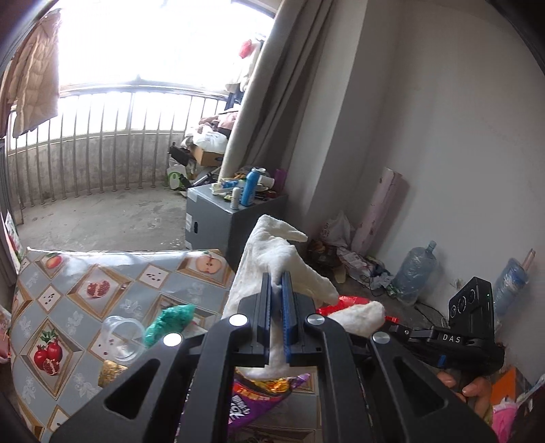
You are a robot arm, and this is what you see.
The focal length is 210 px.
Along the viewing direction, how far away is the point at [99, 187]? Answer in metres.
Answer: approximately 1.528 m
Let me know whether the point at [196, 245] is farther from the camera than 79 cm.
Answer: yes
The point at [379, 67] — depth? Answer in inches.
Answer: approximately 41.7 in
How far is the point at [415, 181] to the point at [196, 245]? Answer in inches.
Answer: approximately 63.0 in
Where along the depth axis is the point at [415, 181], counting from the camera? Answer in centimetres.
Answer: approximately 130.0 cm
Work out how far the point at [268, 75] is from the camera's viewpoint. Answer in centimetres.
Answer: approximately 103.2 cm
